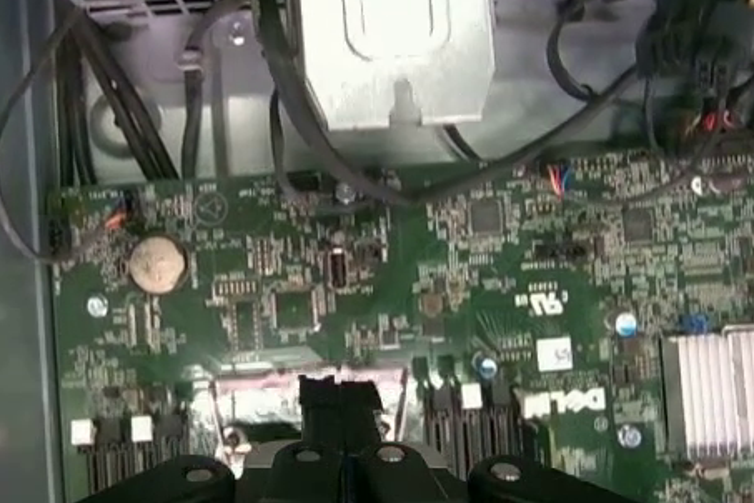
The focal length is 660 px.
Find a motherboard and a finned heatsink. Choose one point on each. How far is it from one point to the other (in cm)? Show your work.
Motherboard: at (639, 347), depth ≈ 24.8 cm
Finned heatsink: at (731, 390), depth ≈ 24.3 cm
Offset in the image plane ≈ 3.5 cm
Depth offset = 24.8 - 24.3 = 0.5 cm
Straight-line distance = sqrt(offset in the image plane^2 + depth offset^2) = sqrt(3.5^2 + 0.5^2) = 3.5 cm
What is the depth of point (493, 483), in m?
0.10
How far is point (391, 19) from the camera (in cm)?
16.8
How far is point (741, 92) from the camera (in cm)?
24.0
